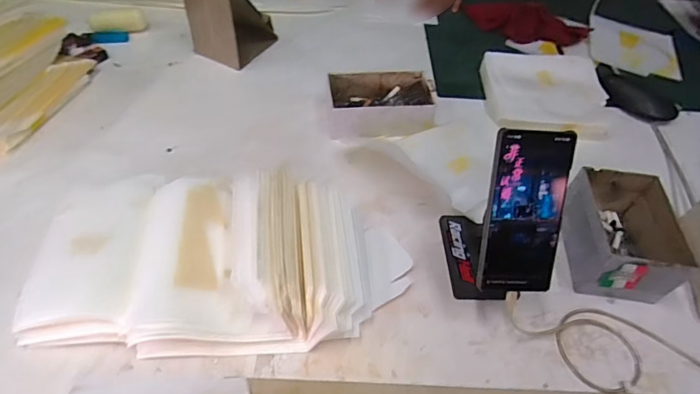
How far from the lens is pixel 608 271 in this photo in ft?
1.597

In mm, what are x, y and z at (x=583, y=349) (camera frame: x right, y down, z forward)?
(259, 169, 477)

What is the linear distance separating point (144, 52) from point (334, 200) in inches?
21.86

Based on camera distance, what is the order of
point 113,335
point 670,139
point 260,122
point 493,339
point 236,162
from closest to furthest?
point 113,335 → point 493,339 → point 236,162 → point 260,122 → point 670,139

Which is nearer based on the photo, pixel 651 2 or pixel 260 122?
pixel 260 122

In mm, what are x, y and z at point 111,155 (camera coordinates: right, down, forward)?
(-350, -61, 627)

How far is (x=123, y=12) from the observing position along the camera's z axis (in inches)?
32.17

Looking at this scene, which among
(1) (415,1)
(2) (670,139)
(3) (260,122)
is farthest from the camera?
(1) (415,1)

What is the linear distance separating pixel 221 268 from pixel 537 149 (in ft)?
1.142

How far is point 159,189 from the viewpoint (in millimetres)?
540

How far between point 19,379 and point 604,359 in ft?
1.993

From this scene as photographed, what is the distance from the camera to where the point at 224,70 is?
0.780m

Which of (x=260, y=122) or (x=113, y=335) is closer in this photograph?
(x=113, y=335)

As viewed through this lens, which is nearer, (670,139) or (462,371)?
(462,371)

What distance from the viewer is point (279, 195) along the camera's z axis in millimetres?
484

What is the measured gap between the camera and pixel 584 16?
1038 mm

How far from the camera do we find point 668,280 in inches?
18.41

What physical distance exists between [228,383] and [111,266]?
24.7cm

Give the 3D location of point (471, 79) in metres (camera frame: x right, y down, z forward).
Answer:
(0.234, -0.227, 0.831)

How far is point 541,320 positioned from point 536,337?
26 mm

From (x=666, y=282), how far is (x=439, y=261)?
0.801 ft

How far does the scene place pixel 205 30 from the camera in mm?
751

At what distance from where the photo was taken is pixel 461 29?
0.938 m
